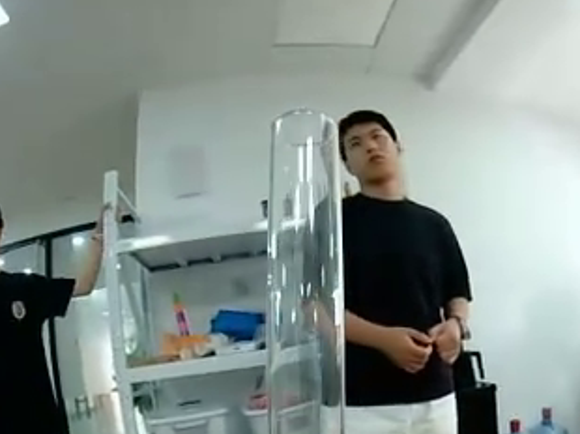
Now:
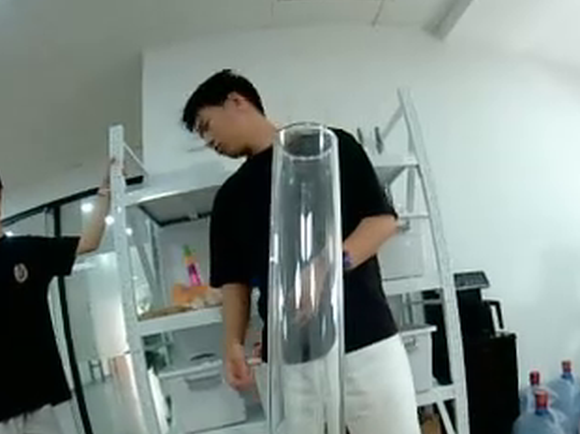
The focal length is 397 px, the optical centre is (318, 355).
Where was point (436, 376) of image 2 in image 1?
hidden
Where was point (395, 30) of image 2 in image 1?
[386, 79]
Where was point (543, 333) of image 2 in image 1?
[525, 378]
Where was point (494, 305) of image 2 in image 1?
[475, 356]
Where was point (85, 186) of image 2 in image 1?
[77, 220]
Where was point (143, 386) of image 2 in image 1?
[129, 425]
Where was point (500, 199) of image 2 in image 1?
[483, 250]
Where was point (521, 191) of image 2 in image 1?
[504, 242]
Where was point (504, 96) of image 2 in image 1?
[490, 146]
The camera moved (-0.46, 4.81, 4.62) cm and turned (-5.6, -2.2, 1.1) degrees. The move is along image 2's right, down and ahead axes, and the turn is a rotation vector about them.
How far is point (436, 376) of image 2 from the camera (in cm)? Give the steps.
Same point in image 1: hidden, so can't triangulate
Depth ≈ 154.2 cm
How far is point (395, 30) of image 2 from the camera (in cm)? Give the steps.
Same point in image 1: (386, 79)
Lens distortion: too large to triangulate
Depth ≈ 166.3 cm
